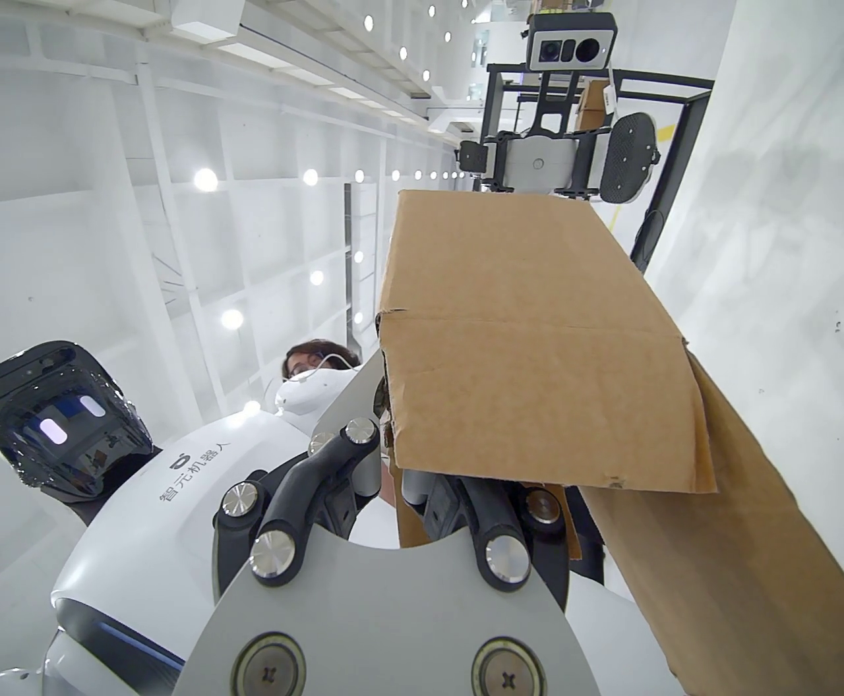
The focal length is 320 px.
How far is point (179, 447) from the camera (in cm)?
35.9
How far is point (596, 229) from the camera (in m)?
0.101
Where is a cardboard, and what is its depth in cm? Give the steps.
Pixel: (535, 356)
Opposite edges: (380, 331), (683, 347)
Size in pixels = √((683 − 380)² + (347 − 331)²) = 303 px
Physical size ≈ 7.4 cm
Distance from the camera = focal length × physical size ÷ size in pixels = 320 × 7.4 ÷ 303 = 7.8 cm
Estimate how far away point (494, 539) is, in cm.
6.1
